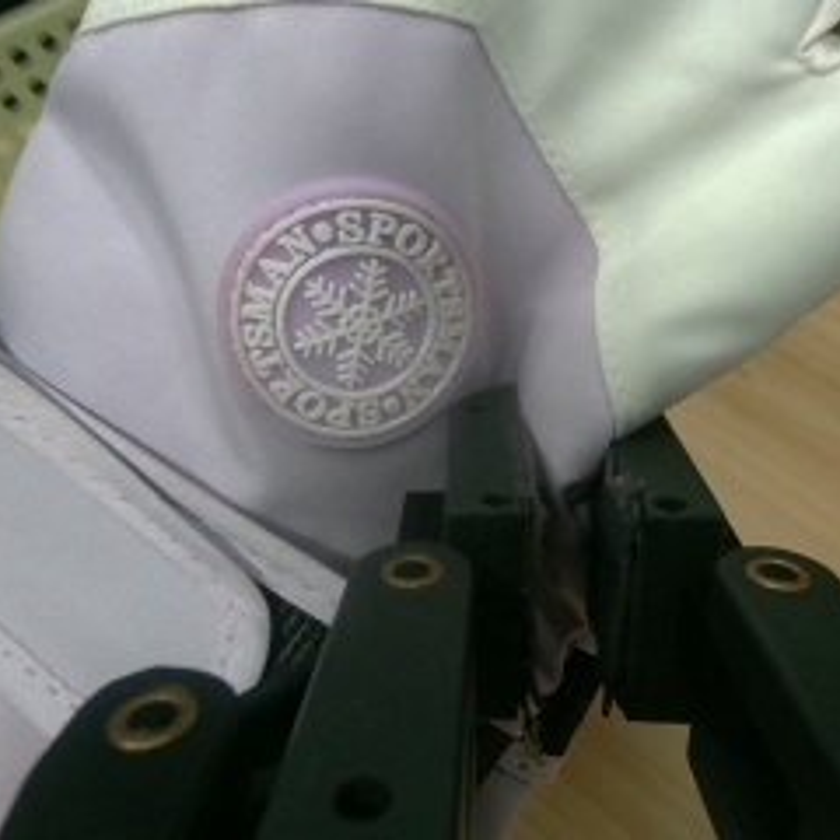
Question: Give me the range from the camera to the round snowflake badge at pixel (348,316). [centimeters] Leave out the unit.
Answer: 9.5

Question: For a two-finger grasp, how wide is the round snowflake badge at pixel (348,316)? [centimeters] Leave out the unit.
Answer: 3.1

